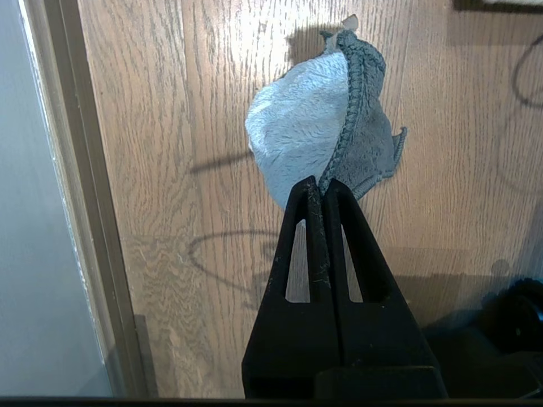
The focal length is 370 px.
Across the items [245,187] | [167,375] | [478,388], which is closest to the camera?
[478,388]

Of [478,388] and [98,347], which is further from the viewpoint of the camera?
[98,347]

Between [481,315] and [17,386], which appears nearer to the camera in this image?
[17,386]

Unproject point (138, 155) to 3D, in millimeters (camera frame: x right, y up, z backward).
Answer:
(-180, 66, -512)

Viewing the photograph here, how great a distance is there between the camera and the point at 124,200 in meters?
0.55

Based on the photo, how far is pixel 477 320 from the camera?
1.885ft

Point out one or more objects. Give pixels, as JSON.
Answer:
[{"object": "cloth", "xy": [316, 129]}]

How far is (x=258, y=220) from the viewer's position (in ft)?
1.76

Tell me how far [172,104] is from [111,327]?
1.160 feet

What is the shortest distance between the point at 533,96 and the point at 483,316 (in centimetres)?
34.2

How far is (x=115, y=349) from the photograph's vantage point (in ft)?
1.96

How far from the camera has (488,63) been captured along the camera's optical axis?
0.42 m

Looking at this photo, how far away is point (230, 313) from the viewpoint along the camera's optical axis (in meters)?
0.61

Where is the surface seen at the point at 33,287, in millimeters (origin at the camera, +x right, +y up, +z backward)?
(-272, -96, -432)

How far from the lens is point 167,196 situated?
535 millimetres

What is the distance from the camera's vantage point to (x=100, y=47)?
456 mm

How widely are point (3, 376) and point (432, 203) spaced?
551mm

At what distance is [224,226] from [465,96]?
36.4 cm
